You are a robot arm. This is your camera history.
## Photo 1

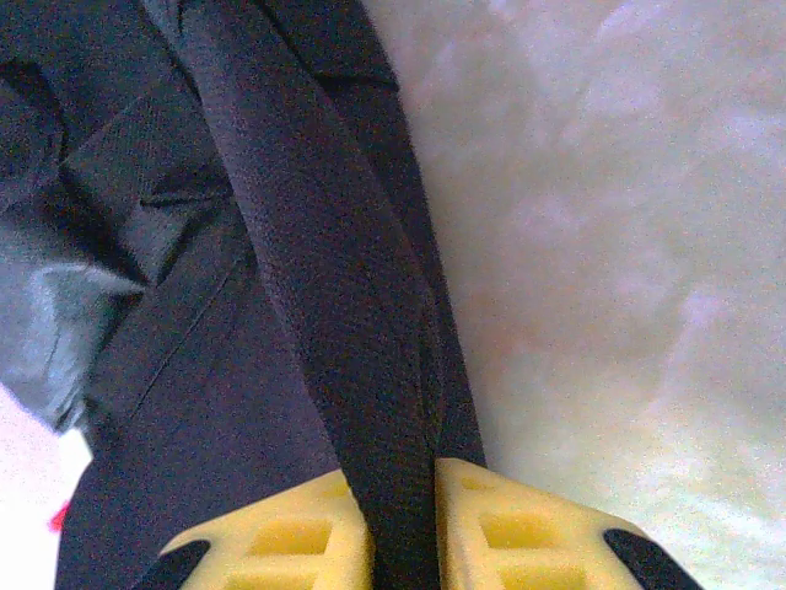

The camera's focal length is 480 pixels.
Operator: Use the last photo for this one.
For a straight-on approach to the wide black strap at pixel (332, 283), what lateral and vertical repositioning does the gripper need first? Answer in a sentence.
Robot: The in-plane displacement between the gripper axis and the wide black strap at pixel (332, 283) amounts to 1.2cm left and 4.2cm up.
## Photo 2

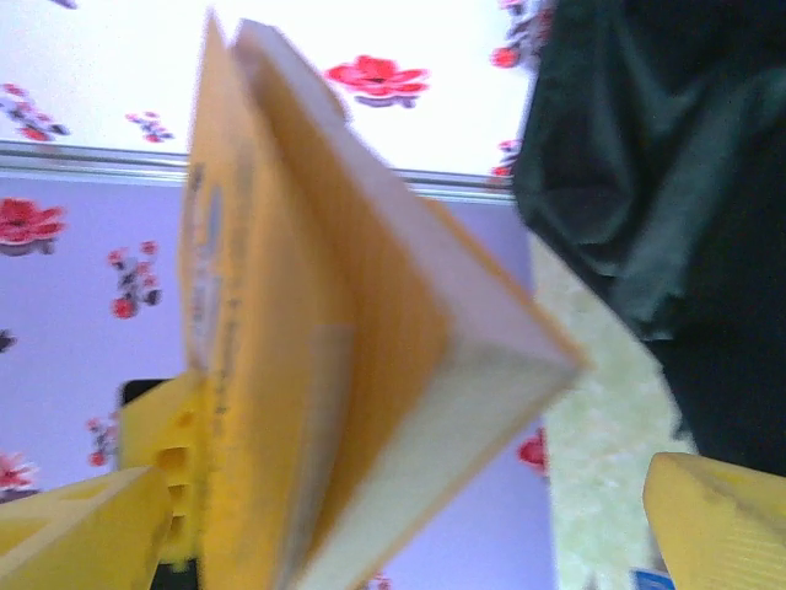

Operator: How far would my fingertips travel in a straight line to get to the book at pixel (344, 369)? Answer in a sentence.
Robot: The distance from the fingertips to the book at pixel (344, 369) is 3.4cm.
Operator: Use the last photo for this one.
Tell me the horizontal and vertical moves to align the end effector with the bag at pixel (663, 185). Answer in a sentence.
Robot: The end effector points straight at the bag at pixel (663, 185) after shifting 16.5cm right and 1.1cm up.
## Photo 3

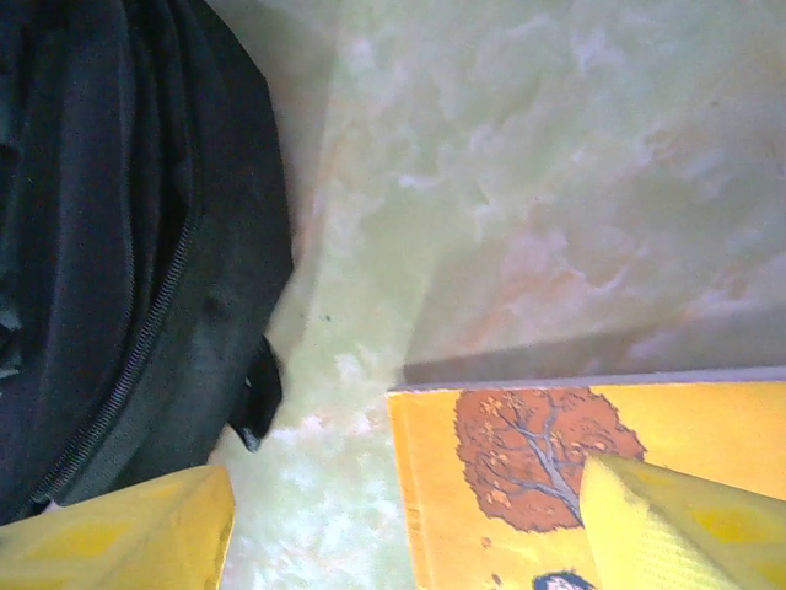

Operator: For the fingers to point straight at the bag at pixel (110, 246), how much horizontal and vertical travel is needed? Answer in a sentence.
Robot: For the TCP to aim directly at the bag at pixel (110, 246), the required in-plane correction is 11.3cm left and 1.2cm up.
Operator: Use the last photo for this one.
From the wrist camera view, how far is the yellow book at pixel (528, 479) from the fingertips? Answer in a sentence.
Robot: The yellow book at pixel (528, 479) sits 9.0cm from the gripper's fingertips.
